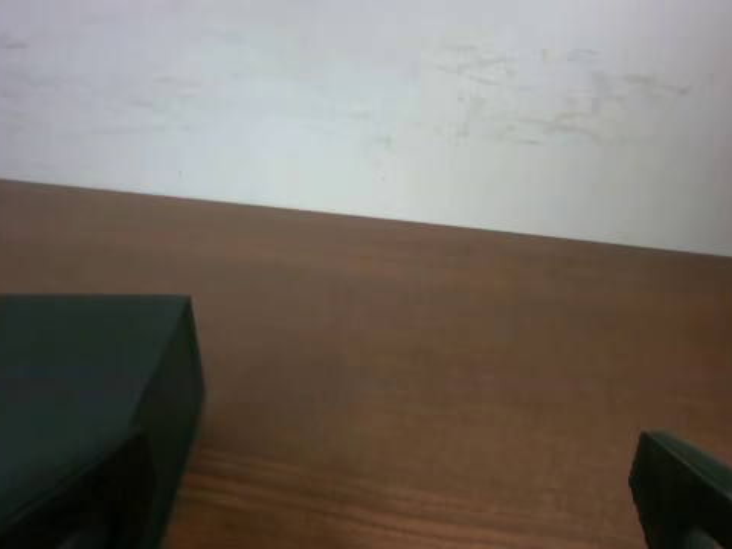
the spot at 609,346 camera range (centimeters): 41.0
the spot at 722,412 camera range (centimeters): 34.6
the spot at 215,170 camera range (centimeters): 64.3
